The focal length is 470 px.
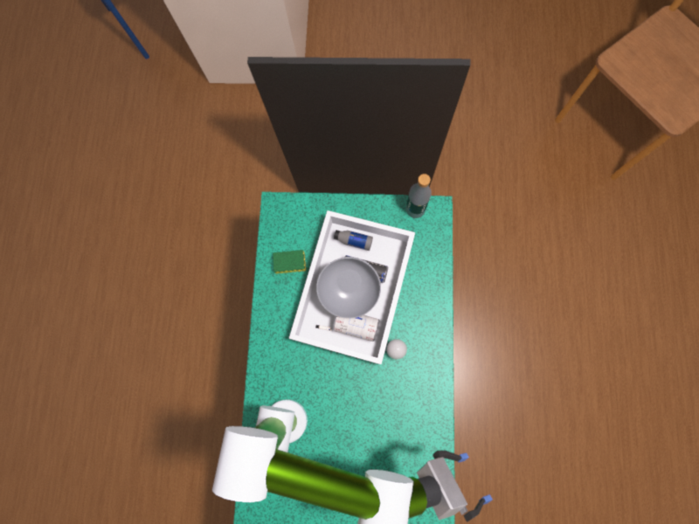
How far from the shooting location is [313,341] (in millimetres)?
1291

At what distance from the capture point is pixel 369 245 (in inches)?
54.18

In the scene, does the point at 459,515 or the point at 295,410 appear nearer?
the point at 295,410

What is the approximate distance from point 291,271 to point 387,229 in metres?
0.31

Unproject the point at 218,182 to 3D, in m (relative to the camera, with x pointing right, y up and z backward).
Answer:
(-0.640, 0.387, -2.315)

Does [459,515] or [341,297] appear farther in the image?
[459,515]

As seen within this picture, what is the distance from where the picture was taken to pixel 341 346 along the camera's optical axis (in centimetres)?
135.6

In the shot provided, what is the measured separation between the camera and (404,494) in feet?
2.68

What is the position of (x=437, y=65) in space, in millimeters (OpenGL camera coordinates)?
(238, 534, -1280)

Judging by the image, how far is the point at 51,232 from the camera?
7.523 ft

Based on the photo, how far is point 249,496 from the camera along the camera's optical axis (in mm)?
717

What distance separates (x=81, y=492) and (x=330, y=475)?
70.24 inches

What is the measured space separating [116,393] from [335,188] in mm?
1353

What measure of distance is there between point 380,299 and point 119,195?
5.263 ft

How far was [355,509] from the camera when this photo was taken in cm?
79.3

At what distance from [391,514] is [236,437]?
0.30m

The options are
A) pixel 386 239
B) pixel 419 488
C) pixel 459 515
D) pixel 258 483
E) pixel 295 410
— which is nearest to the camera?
pixel 258 483

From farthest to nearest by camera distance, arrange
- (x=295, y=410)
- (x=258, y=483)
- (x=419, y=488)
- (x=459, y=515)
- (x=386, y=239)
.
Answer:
(x=459, y=515) > (x=386, y=239) > (x=295, y=410) > (x=419, y=488) > (x=258, y=483)

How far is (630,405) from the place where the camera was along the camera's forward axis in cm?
201.5

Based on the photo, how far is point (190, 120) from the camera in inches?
94.32

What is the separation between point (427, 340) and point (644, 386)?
1281 mm

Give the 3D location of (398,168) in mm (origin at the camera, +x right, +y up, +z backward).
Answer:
(204, 385, -1954)
